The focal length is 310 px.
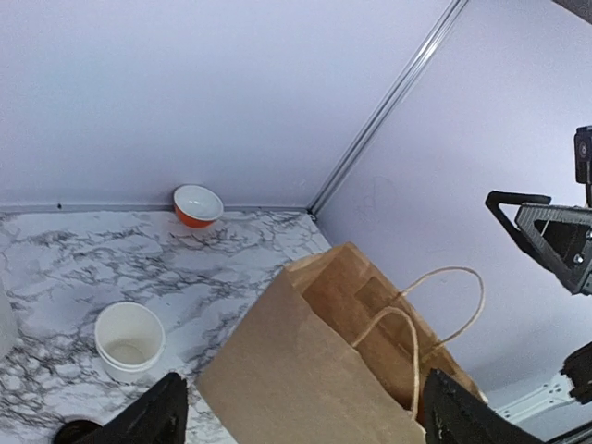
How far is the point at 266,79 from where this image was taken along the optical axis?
0.602m

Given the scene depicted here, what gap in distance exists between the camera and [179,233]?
65.3cm

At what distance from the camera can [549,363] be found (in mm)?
528

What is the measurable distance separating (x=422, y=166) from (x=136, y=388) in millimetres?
807

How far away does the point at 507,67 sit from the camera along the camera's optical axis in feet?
1.922

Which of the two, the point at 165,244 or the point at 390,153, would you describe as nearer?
the point at 165,244

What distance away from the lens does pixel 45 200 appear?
1.646 feet

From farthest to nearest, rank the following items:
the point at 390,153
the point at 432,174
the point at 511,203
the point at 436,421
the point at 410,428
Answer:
the point at 390,153, the point at 432,174, the point at 511,203, the point at 410,428, the point at 436,421

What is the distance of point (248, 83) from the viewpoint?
1.936 ft

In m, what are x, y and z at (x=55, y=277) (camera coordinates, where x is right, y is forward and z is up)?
(-0.423, 0.417, -0.084)

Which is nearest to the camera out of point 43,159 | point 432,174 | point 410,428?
point 410,428

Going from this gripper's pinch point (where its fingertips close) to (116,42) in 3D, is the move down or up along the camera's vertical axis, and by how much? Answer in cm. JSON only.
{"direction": "up", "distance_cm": 35.7}

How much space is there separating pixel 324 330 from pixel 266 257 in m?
0.508

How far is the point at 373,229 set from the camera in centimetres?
90.5

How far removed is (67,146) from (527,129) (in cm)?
97.5

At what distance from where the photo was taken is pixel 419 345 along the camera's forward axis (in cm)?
32.7

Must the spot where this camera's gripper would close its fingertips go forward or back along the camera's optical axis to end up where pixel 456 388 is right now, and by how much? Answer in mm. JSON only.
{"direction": "back", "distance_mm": 18}

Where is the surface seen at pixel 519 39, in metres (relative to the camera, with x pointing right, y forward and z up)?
(0.542, 0.548, 0.469)

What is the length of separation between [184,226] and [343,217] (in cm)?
50.4

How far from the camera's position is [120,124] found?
50.1 centimetres

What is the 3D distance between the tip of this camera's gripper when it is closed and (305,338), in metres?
0.171

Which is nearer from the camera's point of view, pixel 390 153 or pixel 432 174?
pixel 432 174

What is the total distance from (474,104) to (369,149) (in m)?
0.342

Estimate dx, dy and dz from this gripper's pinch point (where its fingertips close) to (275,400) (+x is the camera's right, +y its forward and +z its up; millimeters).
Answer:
(-30, 218, -139)

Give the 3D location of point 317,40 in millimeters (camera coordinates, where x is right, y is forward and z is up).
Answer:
(34, 584, 399)

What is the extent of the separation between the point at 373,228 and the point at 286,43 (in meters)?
0.565

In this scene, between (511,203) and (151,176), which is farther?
(151,176)
